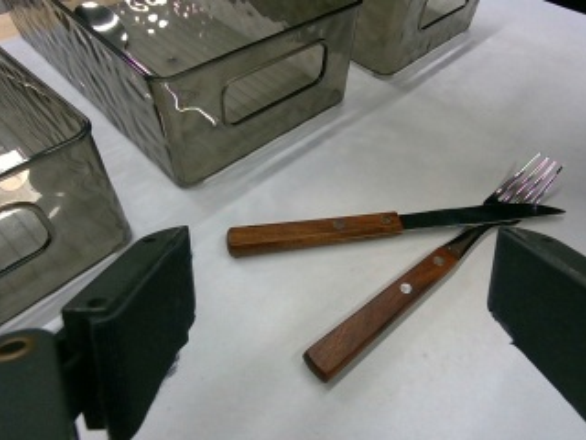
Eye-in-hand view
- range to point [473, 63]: 36 centimetres
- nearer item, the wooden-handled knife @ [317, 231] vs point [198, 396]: point [198, 396]
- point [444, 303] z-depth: 20 centimetres
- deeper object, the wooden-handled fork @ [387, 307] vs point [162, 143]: point [162, 143]
